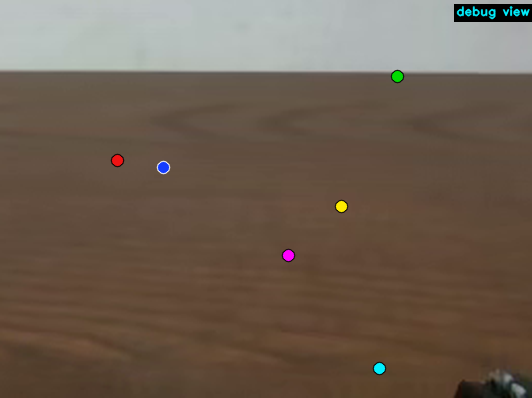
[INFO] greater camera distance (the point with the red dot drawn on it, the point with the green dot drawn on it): the point with the green dot drawn on it
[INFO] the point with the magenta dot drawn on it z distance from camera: 39.7 cm
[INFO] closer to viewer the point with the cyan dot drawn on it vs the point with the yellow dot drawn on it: the point with the cyan dot drawn on it
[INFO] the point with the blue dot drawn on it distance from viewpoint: 46.9 cm
